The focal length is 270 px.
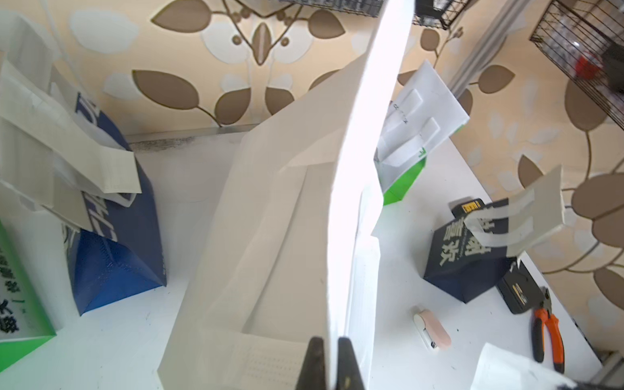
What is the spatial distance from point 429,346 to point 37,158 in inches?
22.08

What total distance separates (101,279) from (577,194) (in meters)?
0.913

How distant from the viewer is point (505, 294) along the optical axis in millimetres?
543

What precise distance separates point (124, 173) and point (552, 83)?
33.57 inches

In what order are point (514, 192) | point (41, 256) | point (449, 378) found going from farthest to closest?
point (514, 192) → point (449, 378) → point (41, 256)

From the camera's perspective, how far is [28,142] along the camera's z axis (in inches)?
9.38

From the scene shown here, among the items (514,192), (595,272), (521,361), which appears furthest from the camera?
(514,192)

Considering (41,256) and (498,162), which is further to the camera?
(498,162)

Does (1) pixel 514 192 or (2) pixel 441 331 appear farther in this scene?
(1) pixel 514 192

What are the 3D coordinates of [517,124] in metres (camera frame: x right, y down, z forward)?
(0.543, -0.173, 0.676)

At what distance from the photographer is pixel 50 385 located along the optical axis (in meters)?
0.348

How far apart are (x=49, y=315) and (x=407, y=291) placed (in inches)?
21.58

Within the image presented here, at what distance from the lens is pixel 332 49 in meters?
0.567

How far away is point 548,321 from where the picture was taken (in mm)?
528

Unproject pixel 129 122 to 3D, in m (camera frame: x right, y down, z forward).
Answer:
(-0.345, -0.128, 0.542)

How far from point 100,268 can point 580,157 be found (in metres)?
0.906

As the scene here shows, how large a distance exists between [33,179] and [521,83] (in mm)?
897

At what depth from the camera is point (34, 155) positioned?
235 mm

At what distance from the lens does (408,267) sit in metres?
0.536

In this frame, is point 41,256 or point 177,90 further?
point 177,90

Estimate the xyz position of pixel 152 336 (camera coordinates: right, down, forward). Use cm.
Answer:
(-22.1, 18.6, 39.2)

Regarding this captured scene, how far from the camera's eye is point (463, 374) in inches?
17.87

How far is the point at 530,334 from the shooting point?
0.520 meters
